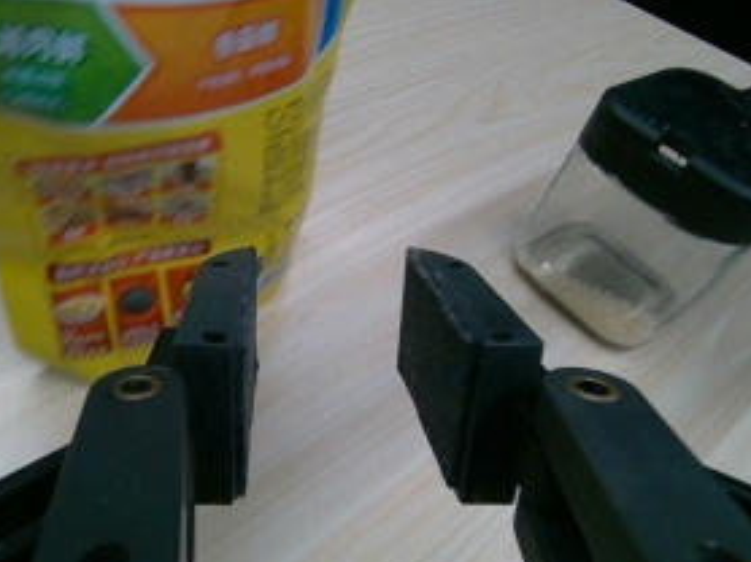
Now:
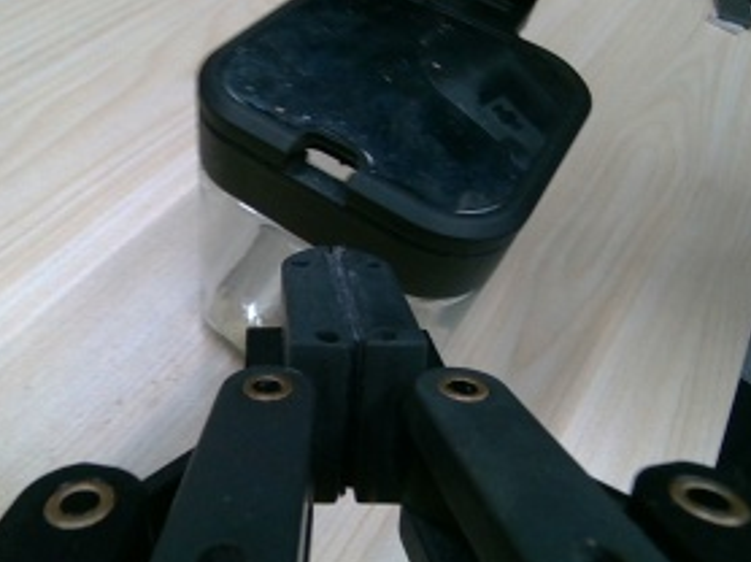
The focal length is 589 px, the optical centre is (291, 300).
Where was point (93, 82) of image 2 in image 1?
[419, 111]
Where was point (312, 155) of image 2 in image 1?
[662, 148]
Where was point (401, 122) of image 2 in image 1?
[719, 142]
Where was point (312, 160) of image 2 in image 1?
[661, 151]
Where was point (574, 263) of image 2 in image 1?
out of view
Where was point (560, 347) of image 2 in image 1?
out of view
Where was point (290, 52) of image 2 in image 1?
[650, 97]
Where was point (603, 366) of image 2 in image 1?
out of view
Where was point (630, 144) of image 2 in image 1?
out of view
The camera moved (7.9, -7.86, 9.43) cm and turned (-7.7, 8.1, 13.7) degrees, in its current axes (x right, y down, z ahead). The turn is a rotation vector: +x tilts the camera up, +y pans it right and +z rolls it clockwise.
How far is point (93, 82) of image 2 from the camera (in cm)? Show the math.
Match in image 1: (419, 111)
Lens distortion: small
Corrected for the turn = (419, 111) rotated by (7.7, -8.1, -13.7) degrees = (280, 7)
Parallax in x = 280 − 93 = 187 px
Pixels from centre = 280 − 291 = -11 px
Depth = (focal length × move right − pixels from centre × move ahead) / parallax = (589 × 7.9 − (-11) × 9.43) / 187 = (4653.1 − (-103.73)) / 187 = 4756.83 / 187 = 25.4 cm
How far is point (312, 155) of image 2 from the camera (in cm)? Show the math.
Match in image 1: (662, 148)
Lens distortion: small
Corrected for the turn = (662, 148) rotated by (7.7, -8.1, -13.7) degrees = (518, 1)
Parallax in x = 518 − 312 = 206 px
Pixels from centre = 518 − 291 = 227 px
Depth = (focal length × move right − pixels from centre × move ahead) / parallax = (589 × 7.9 − 227 × 9.43) / 206 = (4653.1 − 2140.61) / 206 = 2512.49 / 206 = 12.2 cm
